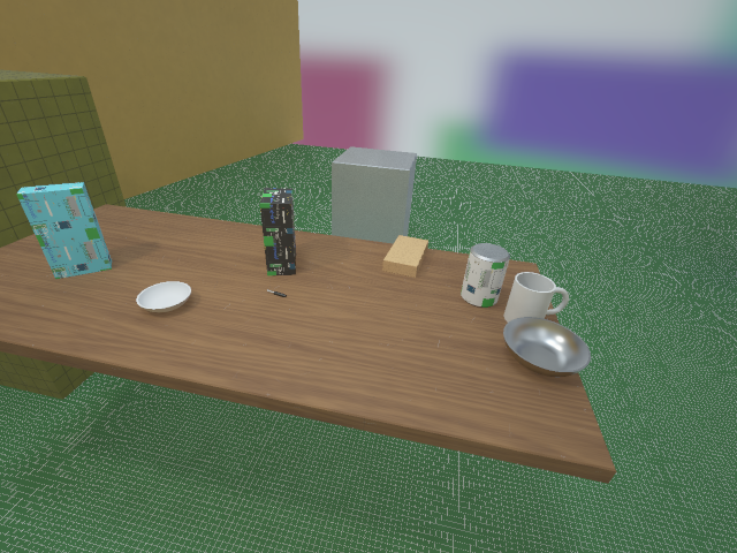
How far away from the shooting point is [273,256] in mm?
765

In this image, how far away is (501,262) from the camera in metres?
0.67

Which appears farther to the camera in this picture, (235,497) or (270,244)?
(235,497)

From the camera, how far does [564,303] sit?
67.3 cm

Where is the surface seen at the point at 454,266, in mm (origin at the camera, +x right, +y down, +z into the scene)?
(203, -23, 865)

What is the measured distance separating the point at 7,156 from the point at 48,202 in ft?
2.10

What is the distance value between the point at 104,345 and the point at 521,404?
25.58 inches

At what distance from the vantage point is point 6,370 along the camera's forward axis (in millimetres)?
1328

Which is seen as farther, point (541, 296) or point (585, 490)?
point (585, 490)

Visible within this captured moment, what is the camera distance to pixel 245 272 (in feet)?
2.61

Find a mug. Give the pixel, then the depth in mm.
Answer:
(532, 300), 638 mm

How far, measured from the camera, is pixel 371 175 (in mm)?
1842

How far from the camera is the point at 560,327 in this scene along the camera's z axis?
2.060ft

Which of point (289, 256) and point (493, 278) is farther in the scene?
point (289, 256)

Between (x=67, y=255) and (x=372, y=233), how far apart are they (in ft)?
4.70

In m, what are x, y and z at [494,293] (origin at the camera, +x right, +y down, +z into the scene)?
(0.244, 0.032, 0.708)

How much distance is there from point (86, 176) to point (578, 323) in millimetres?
2279

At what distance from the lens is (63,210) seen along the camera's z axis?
688mm

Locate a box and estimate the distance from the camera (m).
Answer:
[279, 230], 0.737 m

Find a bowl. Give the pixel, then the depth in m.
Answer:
(546,347), 0.628 m
